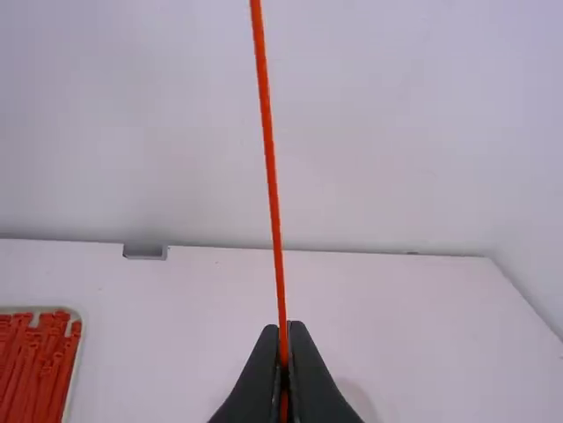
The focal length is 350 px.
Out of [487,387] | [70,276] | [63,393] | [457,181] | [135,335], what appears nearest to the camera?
[63,393]

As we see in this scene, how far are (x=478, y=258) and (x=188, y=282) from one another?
702mm

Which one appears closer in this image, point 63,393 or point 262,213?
point 63,393

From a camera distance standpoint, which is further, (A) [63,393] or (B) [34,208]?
(B) [34,208]

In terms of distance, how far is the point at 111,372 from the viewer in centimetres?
39.8

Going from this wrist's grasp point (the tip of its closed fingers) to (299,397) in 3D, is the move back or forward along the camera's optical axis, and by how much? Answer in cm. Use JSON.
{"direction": "back", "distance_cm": 3.7}

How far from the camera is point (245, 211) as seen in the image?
23.30 inches

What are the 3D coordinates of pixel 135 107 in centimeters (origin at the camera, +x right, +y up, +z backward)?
(-18.5, 13.6, -43.4)

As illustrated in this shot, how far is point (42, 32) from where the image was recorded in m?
0.359

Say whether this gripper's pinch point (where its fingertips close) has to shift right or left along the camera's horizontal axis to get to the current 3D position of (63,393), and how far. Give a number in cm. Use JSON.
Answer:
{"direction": "left", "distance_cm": 23.1}

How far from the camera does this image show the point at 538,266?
2.503 feet

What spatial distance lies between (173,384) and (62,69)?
0.387 metres

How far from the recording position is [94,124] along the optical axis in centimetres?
43.4

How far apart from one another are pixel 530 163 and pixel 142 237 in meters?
0.764

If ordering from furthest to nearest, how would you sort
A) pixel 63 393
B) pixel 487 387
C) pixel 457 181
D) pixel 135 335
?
pixel 457 181 > pixel 487 387 > pixel 135 335 > pixel 63 393

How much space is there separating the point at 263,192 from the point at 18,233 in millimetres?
374

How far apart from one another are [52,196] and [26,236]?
0.292ft

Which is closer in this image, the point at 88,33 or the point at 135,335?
the point at 88,33

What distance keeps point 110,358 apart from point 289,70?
0.424 metres

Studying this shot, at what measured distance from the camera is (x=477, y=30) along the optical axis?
0.485 metres

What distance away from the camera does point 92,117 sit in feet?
1.406

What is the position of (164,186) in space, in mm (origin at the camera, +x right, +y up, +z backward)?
(-178, 44, -519)

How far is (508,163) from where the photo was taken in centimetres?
68.2

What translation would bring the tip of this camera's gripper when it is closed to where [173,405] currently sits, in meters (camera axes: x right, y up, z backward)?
(-0.126, -0.183, -0.298)

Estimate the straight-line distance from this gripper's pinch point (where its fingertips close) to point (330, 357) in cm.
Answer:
44.9

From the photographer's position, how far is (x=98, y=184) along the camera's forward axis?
19.28 inches

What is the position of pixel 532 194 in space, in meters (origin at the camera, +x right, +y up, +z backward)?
(0.563, 0.048, -0.770)
